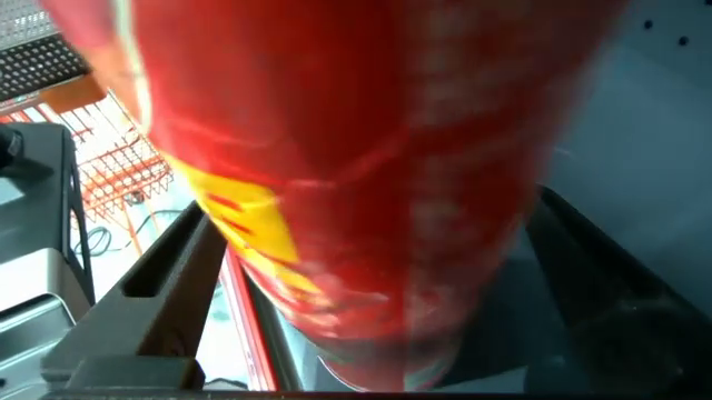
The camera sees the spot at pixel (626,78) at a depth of 23.6 centimeters.
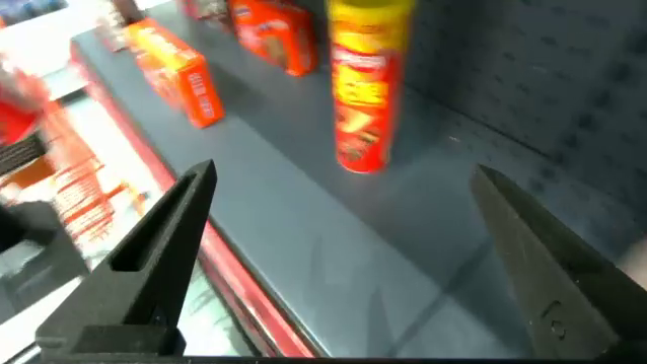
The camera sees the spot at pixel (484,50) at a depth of 34.9 centimeters.
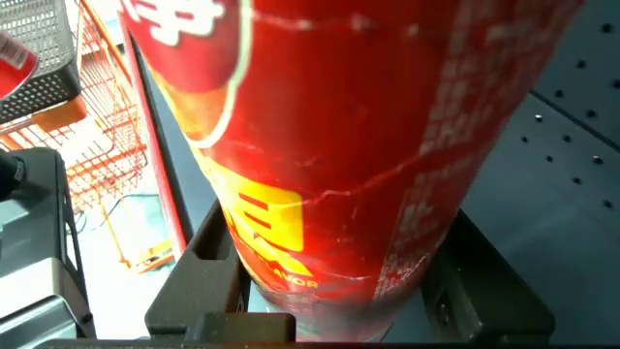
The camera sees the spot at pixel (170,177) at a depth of 30.2 centimeters.
